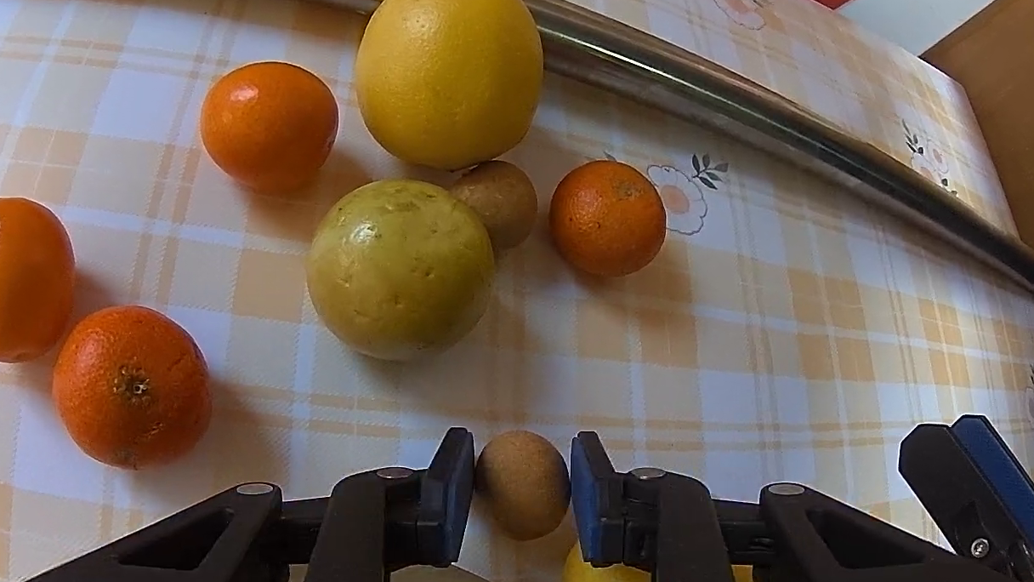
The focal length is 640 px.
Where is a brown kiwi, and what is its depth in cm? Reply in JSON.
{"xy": [498, 192], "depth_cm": 18.2}
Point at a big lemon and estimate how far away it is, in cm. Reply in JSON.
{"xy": [451, 58], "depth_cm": 16.1}
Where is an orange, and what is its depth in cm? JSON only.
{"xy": [12, 265], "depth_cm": 11.2}
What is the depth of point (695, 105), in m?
0.24
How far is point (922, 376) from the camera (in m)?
0.28
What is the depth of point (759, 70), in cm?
30.6
